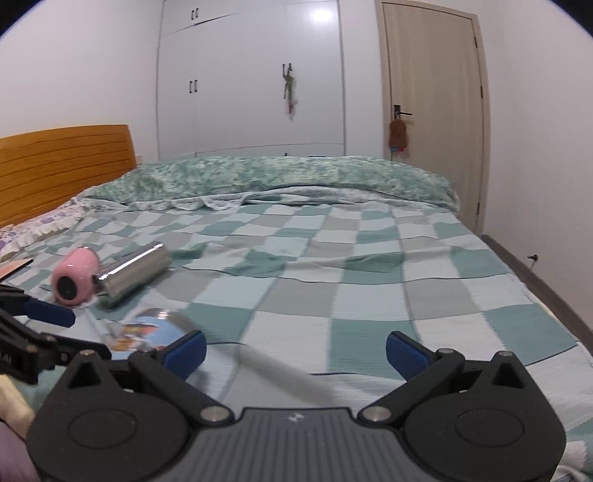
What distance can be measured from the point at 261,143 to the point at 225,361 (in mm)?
2090

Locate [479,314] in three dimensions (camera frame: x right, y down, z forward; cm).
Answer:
(22.6, 6.1, 29.1)

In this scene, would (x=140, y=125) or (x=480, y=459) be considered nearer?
(x=480, y=459)

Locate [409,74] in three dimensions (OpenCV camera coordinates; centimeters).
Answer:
(83.6, -145.3, 159.8)

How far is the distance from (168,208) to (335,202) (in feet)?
2.04

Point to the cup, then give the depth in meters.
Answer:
(148, 330), 0.187 meters

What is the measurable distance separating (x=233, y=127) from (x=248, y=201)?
144.7 centimetres

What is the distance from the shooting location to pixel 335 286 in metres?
0.41

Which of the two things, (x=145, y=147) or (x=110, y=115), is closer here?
(x=110, y=115)

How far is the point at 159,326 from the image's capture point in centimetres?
19.3

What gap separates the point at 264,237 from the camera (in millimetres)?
622

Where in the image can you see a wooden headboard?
(63,163)

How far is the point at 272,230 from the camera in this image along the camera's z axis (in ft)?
2.23

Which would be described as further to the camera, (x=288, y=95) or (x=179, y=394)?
(x=288, y=95)

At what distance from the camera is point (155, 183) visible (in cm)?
113.0

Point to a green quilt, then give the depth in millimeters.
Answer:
[289,182], 964 millimeters

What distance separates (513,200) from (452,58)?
1207mm

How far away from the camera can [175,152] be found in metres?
2.18

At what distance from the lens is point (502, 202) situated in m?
1.63

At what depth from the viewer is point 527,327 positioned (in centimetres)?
24.0
